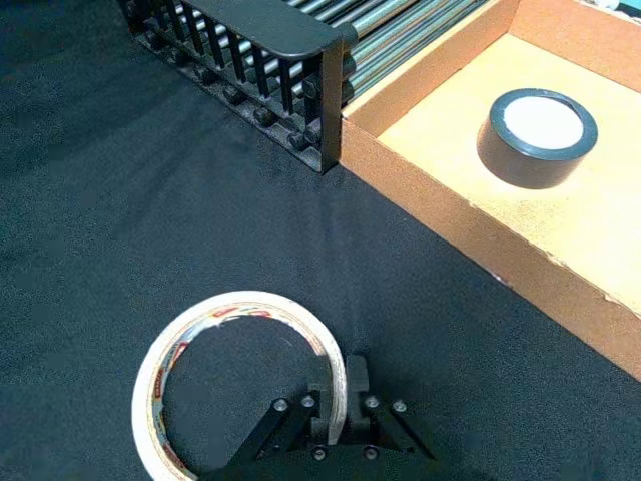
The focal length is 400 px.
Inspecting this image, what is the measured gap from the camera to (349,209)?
230 mm

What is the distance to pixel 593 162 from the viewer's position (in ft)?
0.80

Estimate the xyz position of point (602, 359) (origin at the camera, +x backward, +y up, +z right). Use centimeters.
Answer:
(-18.3, -5.3, 13.1)

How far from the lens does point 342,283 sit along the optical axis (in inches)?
8.10

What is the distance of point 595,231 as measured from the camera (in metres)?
0.22

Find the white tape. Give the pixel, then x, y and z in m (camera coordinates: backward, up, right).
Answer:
(241,304), at (-0.191, -0.028, -0.039)

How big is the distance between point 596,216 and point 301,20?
19.1cm

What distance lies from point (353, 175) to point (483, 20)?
5.86 inches

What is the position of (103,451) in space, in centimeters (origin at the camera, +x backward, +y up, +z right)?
(-16.8, -8.8, -9.4)

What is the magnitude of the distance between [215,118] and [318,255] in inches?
5.14

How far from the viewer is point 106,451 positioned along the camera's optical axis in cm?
16.8

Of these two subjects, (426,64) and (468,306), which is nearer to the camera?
(468,306)

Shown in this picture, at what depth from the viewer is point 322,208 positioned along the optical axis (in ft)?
0.76

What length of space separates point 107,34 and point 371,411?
0.36 m

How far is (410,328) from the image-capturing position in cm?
19.2

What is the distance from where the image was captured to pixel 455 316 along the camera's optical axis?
0.20 metres

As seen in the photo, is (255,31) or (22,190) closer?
(255,31)

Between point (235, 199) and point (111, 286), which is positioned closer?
point (111, 286)
